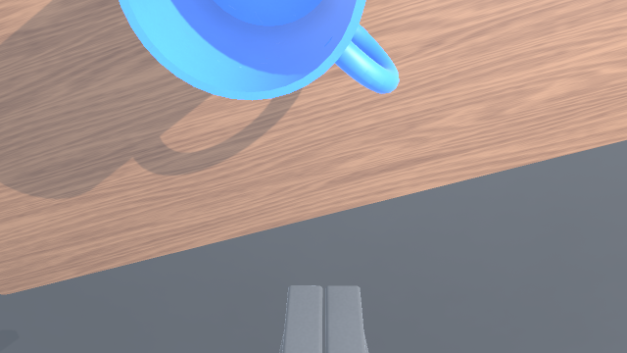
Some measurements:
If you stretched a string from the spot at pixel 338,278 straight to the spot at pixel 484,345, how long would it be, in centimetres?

roughly 15.4 centimetres

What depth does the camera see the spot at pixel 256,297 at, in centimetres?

Around 34.8 centimetres.

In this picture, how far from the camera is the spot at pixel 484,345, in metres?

Its depth is about 0.384 metres.

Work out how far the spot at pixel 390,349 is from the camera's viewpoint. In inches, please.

The camera is 15.2 inches from the spot at pixel 390,349.

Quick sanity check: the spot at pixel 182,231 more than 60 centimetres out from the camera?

No

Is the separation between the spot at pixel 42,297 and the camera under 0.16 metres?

No

